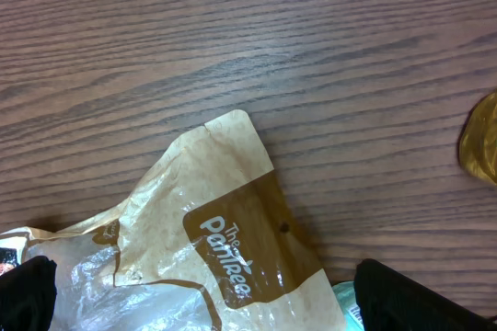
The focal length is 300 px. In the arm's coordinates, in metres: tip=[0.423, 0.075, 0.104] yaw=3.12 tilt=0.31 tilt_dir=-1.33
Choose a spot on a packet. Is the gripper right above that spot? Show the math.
Packet: pixel (484, 142)
Where the gripper would land: (224, 209)
Error right in the picture ≈ 0.145 m
Error up in the picture ≈ 0.038 m
Picture right, in the arm's axes = (cos(yaw), sin(yaw)) = (cos(3.12), sin(3.12)) = (-1.000, 0.022)
Picture up, in the arm's axes = (-sin(yaw), cos(yaw)) = (-0.022, -1.000)
Move = error right × picture right + error up × picture up = 0.145 × (-1.000, 0.022) + 0.038 × (-0.022, -1.000) = (-0.146, -0.035) m
New position = tip + move = (0.423, 0.075) + (-0.146, -0.035) = (0.277, 0.040) m
Length of the move = √((-0.146)² + (-0.035)²) = 0.150 m
Lined up (within 0.02 m)? 0.150 ≥ 0.02, so no
